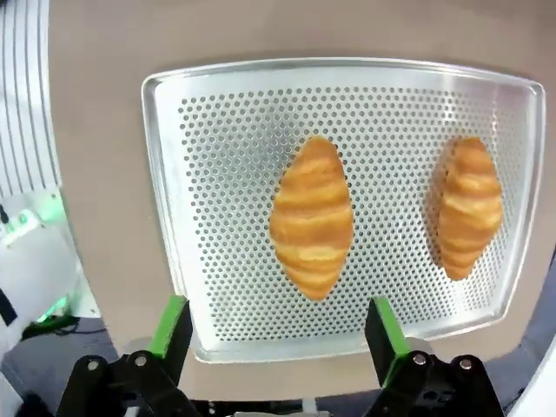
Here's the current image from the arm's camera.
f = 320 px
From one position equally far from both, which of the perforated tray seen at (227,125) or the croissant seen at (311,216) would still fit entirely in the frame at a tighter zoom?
the croissant

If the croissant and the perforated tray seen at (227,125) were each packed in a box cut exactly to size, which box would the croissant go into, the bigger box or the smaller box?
the smaller box

